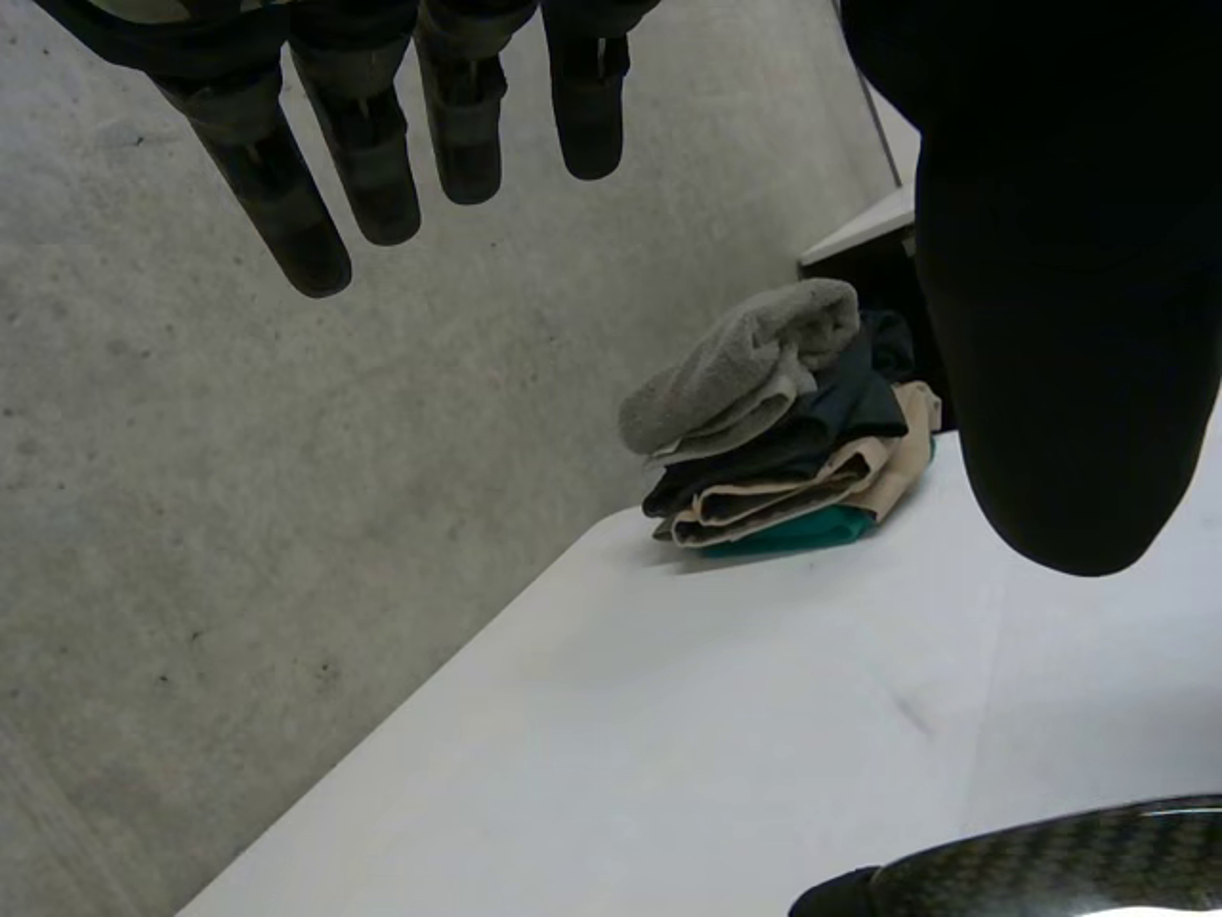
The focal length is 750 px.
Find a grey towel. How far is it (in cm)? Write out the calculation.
Pixel: (791, 329)
Opposite edges: (643, 454), (849, 286)
Apparent size = √((849 − 643)² + (454 − 286)²) = 266 px
Physical size ≈ 23.4 cm
Depth = focal length × physical size / apparent size = 750 × 23.4 / 266 = 66.0 cm
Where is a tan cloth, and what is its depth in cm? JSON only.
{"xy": [867, 472], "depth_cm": 57.5}
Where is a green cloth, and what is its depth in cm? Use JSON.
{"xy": [833, 526], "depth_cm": 61.4}
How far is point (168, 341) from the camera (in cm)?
63.9
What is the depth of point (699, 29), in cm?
160.4
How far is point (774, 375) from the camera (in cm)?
59.3
